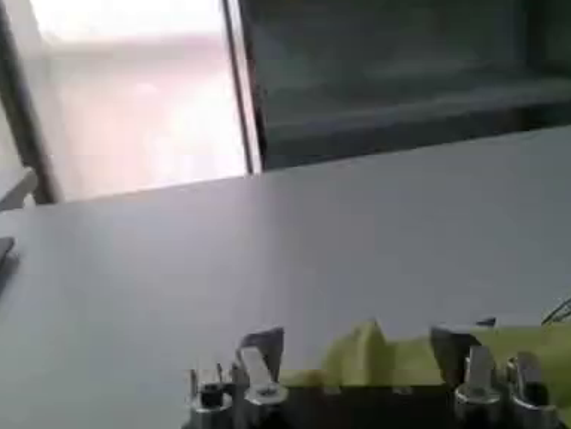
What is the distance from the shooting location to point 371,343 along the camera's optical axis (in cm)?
25.9

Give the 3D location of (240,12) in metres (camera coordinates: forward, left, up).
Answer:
(0.955, 0.085, 0.386)

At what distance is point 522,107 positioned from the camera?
61.56 inches

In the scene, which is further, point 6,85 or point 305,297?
point 6,85

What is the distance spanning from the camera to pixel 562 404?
0.22 metres

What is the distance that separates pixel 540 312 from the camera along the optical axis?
285 mm

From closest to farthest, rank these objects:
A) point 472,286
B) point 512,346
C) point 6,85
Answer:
1. point 512,346
2. point 472,286
3. point 6,85

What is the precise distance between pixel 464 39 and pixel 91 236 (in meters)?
1.39

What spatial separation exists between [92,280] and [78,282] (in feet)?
0.04

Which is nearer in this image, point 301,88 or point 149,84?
point 301,88

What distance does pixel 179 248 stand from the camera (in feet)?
1.45

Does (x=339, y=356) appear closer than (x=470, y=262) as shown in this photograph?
Yes

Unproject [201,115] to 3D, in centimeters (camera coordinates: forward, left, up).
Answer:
(168.2, 27.7, 33.2)

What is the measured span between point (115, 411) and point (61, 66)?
1571 mm

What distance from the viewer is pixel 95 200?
1.920ft

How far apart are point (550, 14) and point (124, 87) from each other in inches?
54.17

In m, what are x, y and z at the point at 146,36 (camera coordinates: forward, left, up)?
(1.580, 0.430, 0.556)

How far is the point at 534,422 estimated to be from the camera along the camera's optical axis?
12.6 centimetres

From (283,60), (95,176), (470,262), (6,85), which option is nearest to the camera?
(470,262)

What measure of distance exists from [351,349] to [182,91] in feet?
4.97

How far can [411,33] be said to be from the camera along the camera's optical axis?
1475 mm

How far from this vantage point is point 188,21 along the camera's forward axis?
157.1cm

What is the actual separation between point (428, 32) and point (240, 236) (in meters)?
1.28
